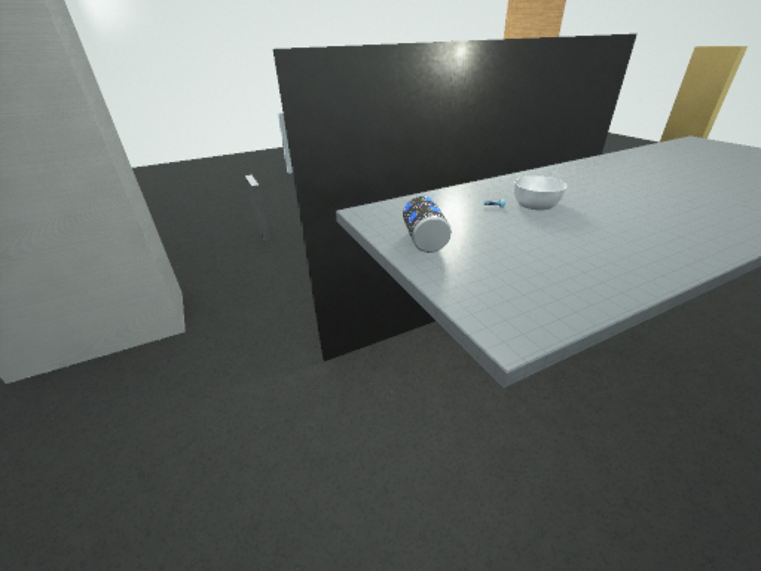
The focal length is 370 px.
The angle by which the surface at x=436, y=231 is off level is 90 degrees.
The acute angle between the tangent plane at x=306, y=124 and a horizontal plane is 90 degrees.
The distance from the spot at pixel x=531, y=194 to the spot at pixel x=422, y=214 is 0.31m.
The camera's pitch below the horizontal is 34 degrees.
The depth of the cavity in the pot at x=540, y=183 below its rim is 0.05m.
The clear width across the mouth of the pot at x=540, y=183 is 0.11m.
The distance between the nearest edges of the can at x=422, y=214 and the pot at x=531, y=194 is 0.22m.
